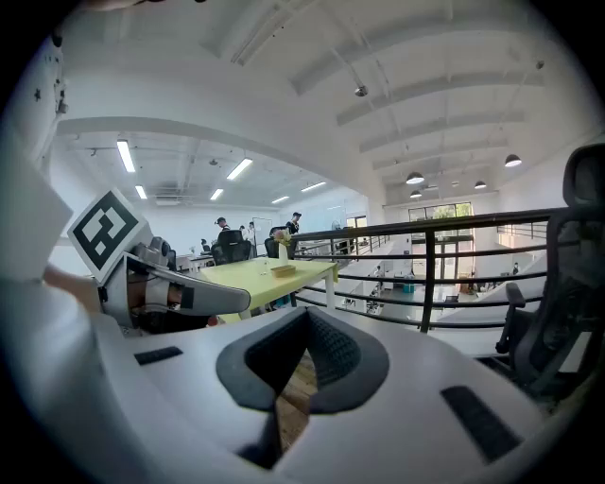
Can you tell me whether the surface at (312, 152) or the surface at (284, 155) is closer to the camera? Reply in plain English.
The closer one is the surface at (284, 155).
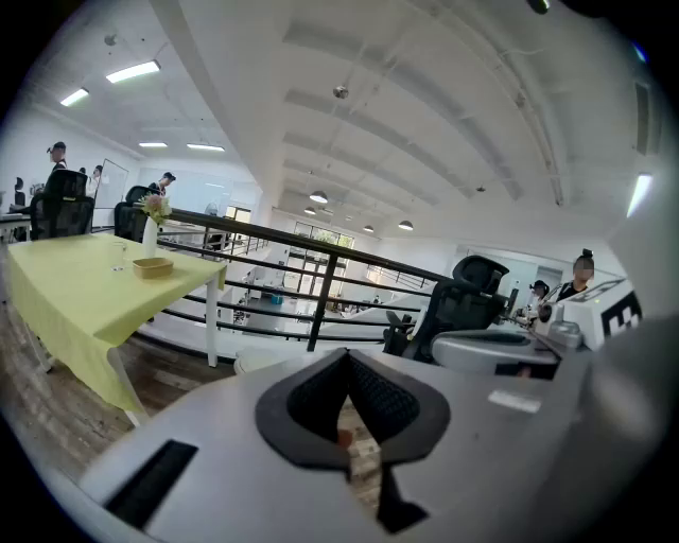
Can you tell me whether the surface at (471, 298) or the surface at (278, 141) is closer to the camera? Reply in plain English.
The closer one is the surface at (471, 298).
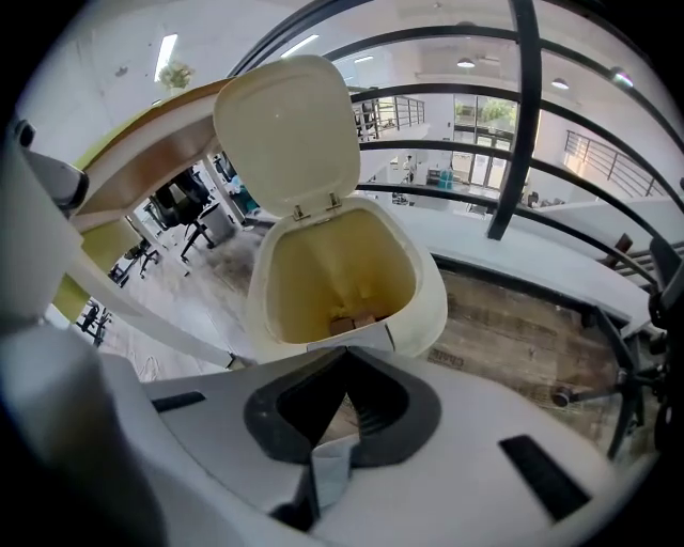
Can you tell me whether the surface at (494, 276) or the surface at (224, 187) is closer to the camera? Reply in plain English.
The closer one is the surface at (494, 276).
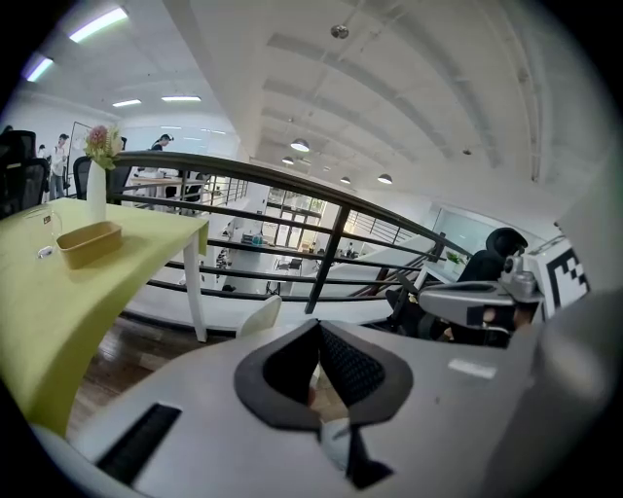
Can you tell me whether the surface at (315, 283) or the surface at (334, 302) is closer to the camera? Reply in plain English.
The closer one is the surface at (315, 283).
